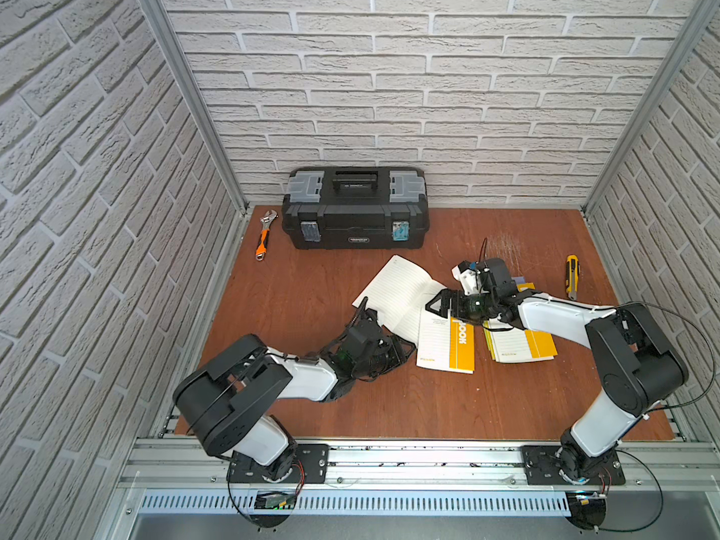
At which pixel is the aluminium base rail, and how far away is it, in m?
(371, 491), 0.731 m
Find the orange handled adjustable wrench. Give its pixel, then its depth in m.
(262, 244), 1.108 m
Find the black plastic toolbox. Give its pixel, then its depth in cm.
(324, 207), 98.0 cm
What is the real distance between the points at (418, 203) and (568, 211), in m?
0.57
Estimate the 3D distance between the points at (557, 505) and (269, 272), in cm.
88.4
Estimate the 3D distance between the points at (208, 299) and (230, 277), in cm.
9.0
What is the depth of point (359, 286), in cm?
103.1
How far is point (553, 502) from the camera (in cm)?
72.2
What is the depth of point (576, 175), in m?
1.18
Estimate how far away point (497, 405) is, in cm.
83.5
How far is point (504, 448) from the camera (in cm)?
79.0
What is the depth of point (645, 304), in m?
0.99
